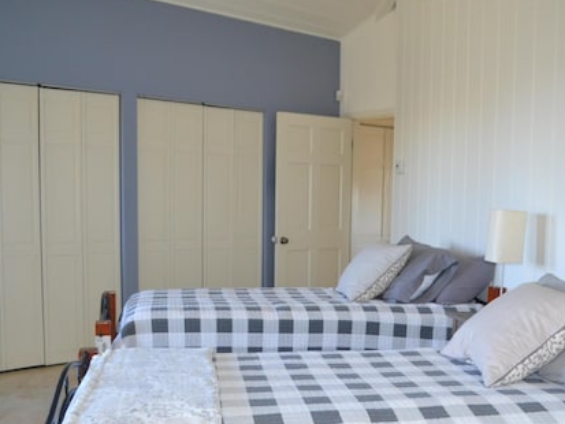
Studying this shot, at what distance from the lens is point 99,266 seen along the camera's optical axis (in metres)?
4.57

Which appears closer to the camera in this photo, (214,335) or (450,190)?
(214,335)

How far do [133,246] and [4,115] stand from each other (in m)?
1.28

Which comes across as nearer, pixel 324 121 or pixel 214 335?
pixel 214 335

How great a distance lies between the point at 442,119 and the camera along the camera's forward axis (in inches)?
143

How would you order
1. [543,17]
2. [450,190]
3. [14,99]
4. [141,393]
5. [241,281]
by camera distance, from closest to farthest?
[141,393], [543,17], [450,190], [14,99], [241,281]

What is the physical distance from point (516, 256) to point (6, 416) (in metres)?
2.97

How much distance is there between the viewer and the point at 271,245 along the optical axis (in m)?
5.24

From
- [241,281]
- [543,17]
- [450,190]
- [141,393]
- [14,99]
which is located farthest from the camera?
[241,281]

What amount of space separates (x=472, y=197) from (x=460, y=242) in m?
0.30

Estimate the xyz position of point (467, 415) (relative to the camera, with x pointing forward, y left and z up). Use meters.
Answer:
(1.55, -0.51, -0.56)

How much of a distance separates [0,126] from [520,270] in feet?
11.5

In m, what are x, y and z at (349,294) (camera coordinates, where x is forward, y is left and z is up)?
(3.01, -0.35, -0.43)

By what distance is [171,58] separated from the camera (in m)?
4.78

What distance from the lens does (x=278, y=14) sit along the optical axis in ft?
16.6

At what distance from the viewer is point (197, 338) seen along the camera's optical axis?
2677 millimetres

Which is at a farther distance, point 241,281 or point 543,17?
point 241,281

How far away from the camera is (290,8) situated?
497 centimetres

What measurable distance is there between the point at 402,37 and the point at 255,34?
1.40 meters

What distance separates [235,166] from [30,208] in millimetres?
1644

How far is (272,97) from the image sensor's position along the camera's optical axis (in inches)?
206

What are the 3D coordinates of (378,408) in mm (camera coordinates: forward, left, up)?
(1583, -266, -545)

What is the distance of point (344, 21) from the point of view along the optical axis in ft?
17.1
